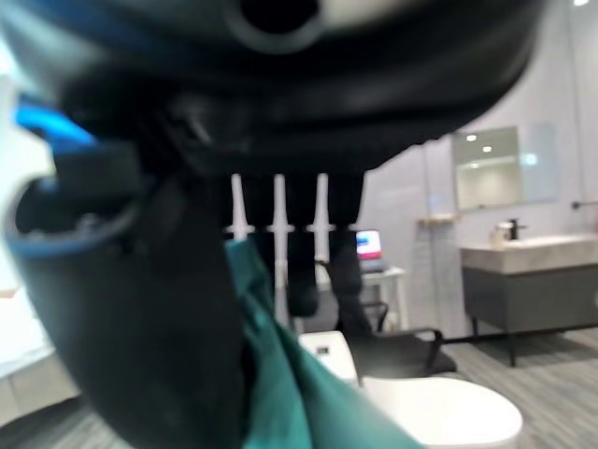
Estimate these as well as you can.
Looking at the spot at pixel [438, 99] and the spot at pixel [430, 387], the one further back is the spot at pixel [430, 387].
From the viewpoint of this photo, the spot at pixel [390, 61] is 49 millimeters away.
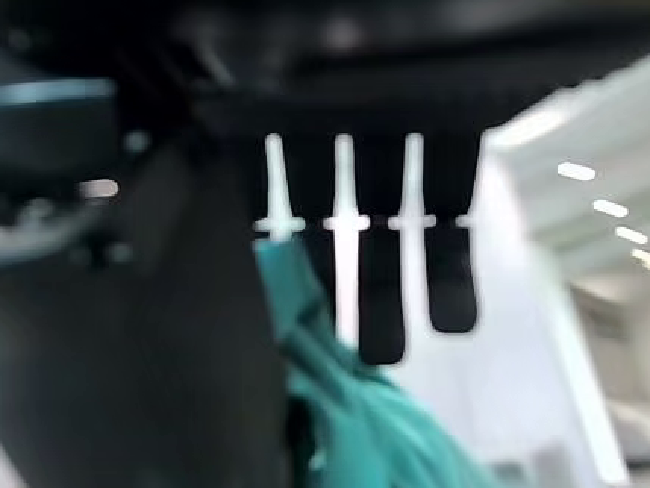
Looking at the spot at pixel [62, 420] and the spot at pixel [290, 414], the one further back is the spot at pixel [290, 414].
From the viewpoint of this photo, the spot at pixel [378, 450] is 105 millimeters away.
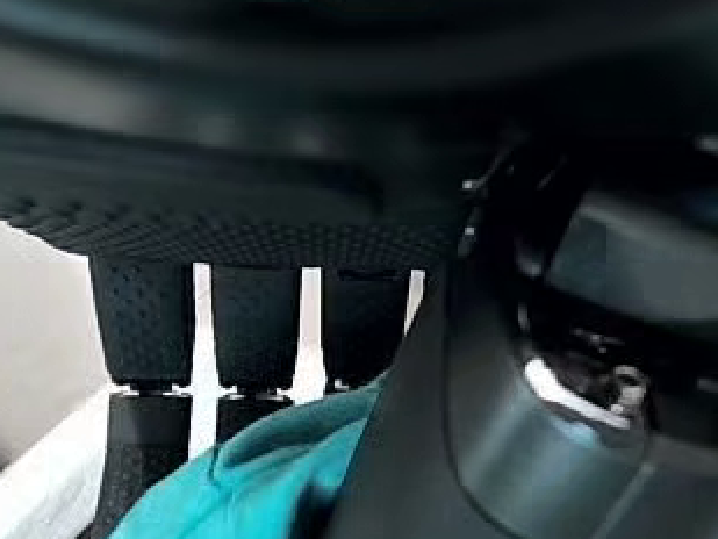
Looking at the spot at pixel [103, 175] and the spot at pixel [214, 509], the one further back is the spot at pixel [214, 509].
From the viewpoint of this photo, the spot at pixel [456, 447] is 59 millimeters away.
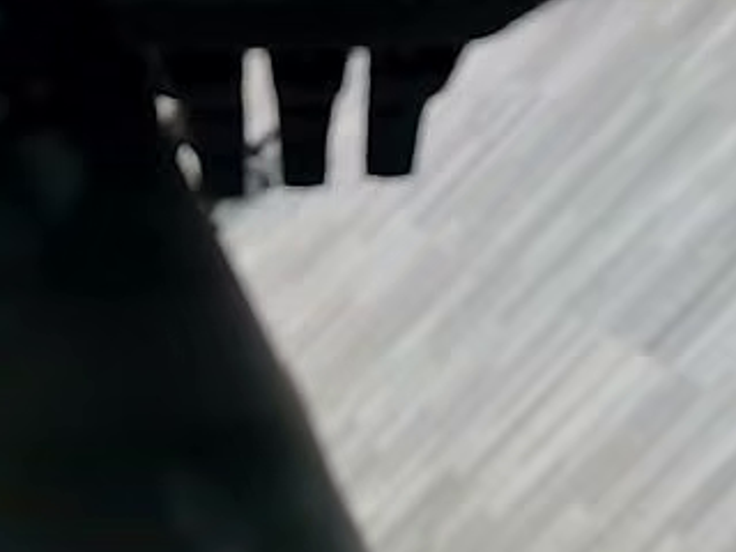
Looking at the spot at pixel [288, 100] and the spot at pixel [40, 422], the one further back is the spot at pixel [288, 100].
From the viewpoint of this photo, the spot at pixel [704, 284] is 1070 millimeters away.
